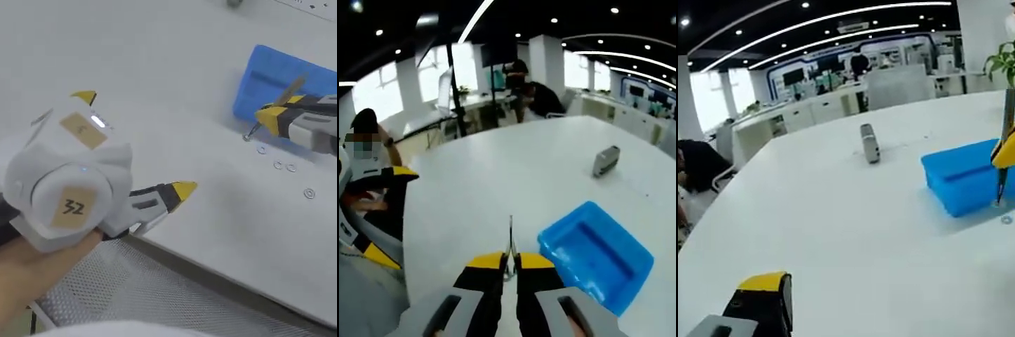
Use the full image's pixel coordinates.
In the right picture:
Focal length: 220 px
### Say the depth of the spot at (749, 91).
544.7 cm

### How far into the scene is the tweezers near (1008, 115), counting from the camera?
15.6 cm

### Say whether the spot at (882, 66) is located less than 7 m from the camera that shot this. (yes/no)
yes

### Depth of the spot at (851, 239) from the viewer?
31.5 cm

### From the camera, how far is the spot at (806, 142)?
88.5 cm

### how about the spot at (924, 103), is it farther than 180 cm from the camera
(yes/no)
no

